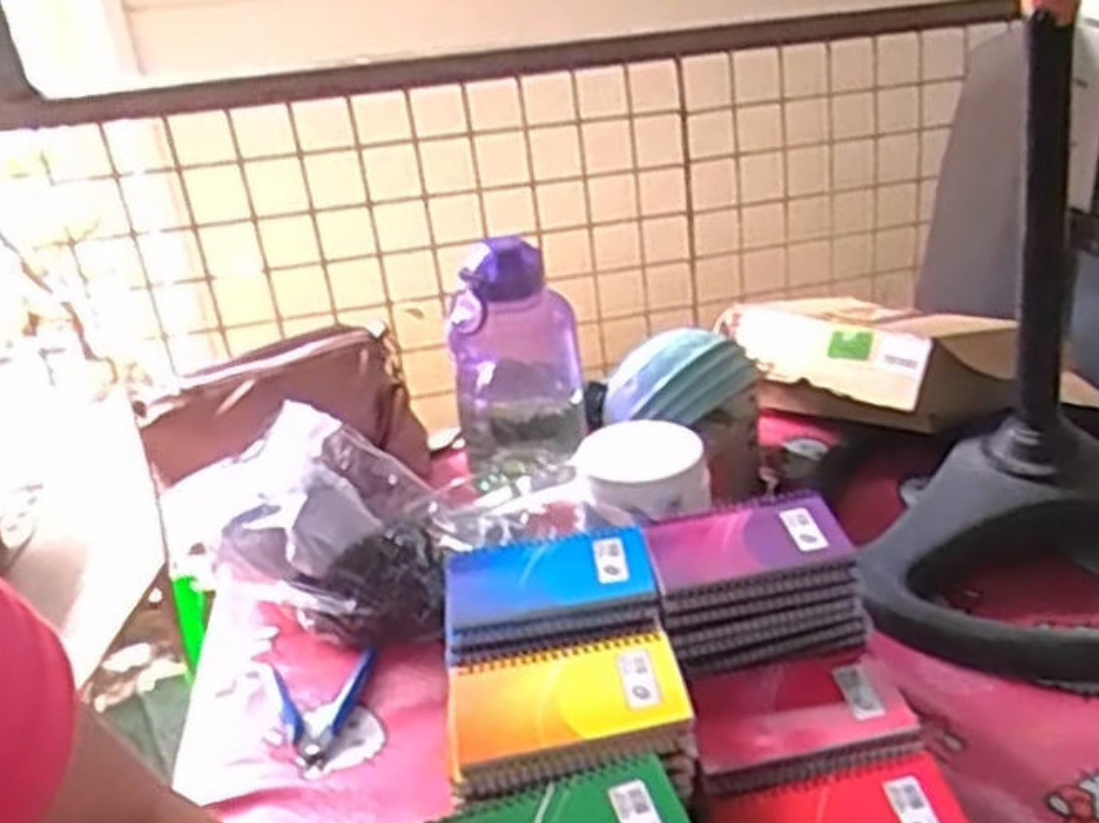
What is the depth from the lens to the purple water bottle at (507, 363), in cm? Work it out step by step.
Edges: (496, 237), (533, 470)
Physical size across the line of sight ~ 22.9 cm
Apparent size = sqrt((533 - 496)**2 + (470 - 237)**2) = 236 px
Focal length ~ 1110 px
Distance from the camera = focal length * physical size / apparent size = 1110 * 22.9 / 236 = 107.7 cm
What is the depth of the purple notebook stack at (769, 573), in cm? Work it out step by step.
Edges: (659, 601), (855, 562)
Physical size across the line of sight ~ 13.8 cm
Apparent size = sqrt((855 - 659)**2 + (601 - 562)**2) = 200 px
Distance from the camera = focal length * physical size / apparent size = 1110 * 13.8 / 200 = 76.6 cm
